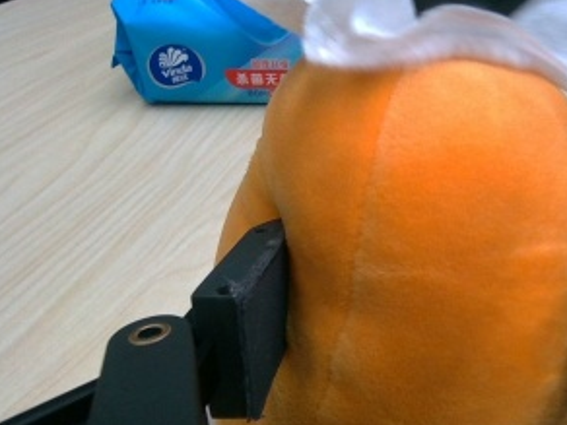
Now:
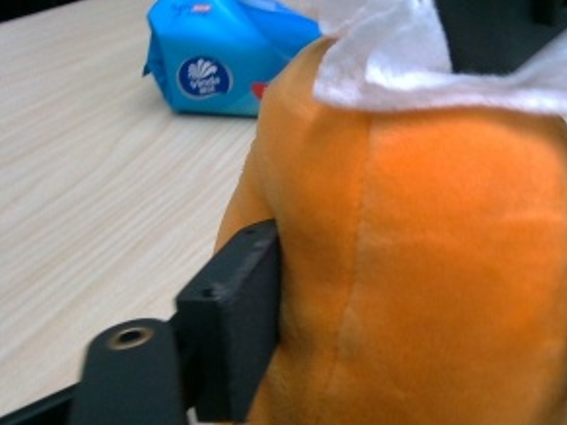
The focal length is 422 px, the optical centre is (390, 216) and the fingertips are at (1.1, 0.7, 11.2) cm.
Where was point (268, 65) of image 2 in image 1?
[240, 50]
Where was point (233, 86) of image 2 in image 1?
[206, 73]
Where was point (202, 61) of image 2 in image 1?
[172, 49]
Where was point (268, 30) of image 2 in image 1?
[237, 14]
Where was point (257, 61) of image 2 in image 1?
[228, 47]
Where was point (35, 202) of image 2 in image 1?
[15, 201]
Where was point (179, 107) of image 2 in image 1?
[152, 98]
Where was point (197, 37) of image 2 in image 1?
[165, 25]
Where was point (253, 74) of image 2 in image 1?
[225, 61]
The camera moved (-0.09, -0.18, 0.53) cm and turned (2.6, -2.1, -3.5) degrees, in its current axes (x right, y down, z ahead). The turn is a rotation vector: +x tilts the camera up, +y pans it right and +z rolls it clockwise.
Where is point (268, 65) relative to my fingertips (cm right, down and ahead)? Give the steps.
Same point in image 1: (240, 50)
Lens distortion: small
Corrected for the turn = (240, 50) rotated by (-2.6, 2.1, 3.5) degrees = (269, 65)
Disparity in x = 269 − 268 = 1 px, too small to triangulate
Estimated depth ≈ 27.8 cm
Right of the camera ≈ -8.0 cm
Down from the camera ≈ -10.1 cm
Offset = (right, down, depth) − fingertips = (-8.0, -10.1, 27.8) − (1.1, 0.7, 11.2) = (-9.1, -10.8, 16.6) cm
Would closing now pinch that exact spot? no
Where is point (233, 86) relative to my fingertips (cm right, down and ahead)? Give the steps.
Same point in image 1: (206, 73)
Lens distortion: small
Corrected for the turn = (206, 73) rotated by (-2.6, 2.1, 3.5) degrees = (235, 86)
Disparity in x = 235 − 233 = 2 px, too small to triangulate
Estimated depth ≈ 28.5 cm
Right of the camera = (x − centre x) × depth ÷ focal length = (233 − 390) × 28.5 ÷ 422 = -10.6 cm
Down from the camera = (y − centre y) × depth ÷ focal length = (86 − 216) × 28.5 ÷ 422 = -8.8 cm
Offset = (right, down, depth) − fingertips = (-10.6, -8.8, 28.5) − (1.1, 0.7, 11.2) = (-11.7, -9.5, 17.3) cm
Would closing now pinch that exact spot? no
